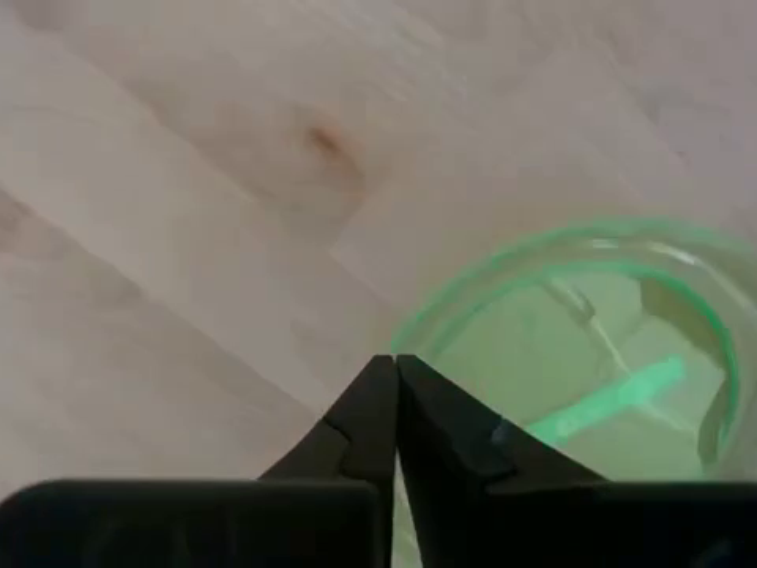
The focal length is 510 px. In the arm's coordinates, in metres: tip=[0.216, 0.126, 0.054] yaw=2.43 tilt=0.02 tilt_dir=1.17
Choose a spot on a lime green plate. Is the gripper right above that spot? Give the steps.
Lime green plate: pixel (626, 355)
Spot straight below the gripper: (374, 270)
Offset right in the image ~ 0.090 m
Offset up in the image ~ -0.031 m
Image right, in the arm's axes = (cos(yaw), sin(yaw)) = (cos(2.43), sin(2.43)) = (-0.757, 0.653)
Image up, in the arm's axes = (-sin(yaw), cos(yaw)) = (-0.653, -0.757)
Move = offset right * image right + offset up * image up = 0.090 * (-0.757, 0.653) + (-0.031) * (-0.653, -0.757) = (-0.048, 0.082) m
Target = tip + move = (0.216, 0.126) + (-0.048, 0.082) = (0.168, 0.208) m
Length of the move = sqrt((-0.048)**2 + 0.082**2) = 0.095 m
Lined up (within 0.02 m)? 0.095 >= 0.02, so no
